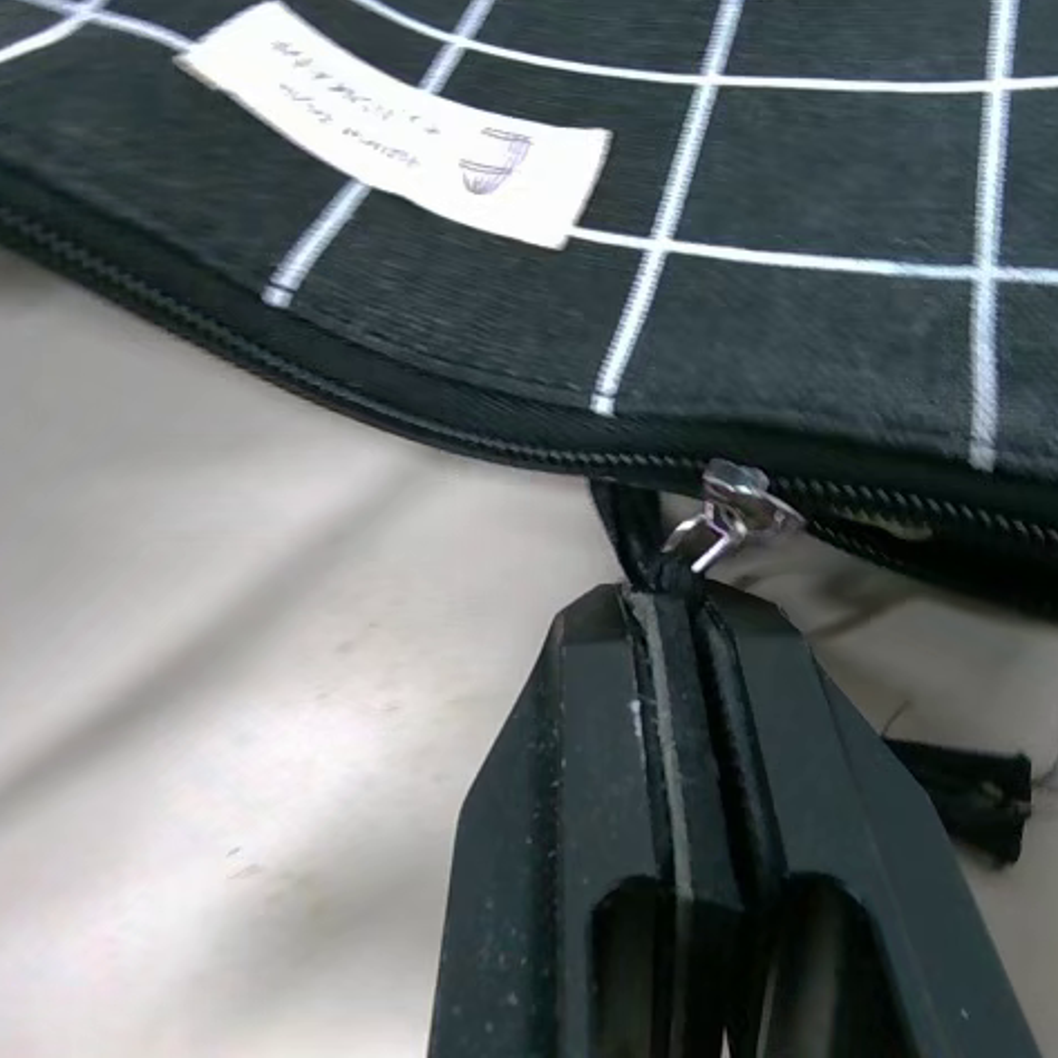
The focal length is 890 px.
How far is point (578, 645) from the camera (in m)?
0.074
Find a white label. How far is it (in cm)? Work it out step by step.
Pixel: (506, 175)
Edges: (195, 44), (586, 198)
Span in pixels = √((586 − 195)² + (198 − 44)²) = 420 px
Actual span ≈ 5.8 cm
Distance from the camera = focal length × actual span ÷ span in pixels = 890 × 5.8 ÷ 420 = 12.3 cm
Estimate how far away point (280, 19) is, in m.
0.127
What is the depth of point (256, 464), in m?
0.120
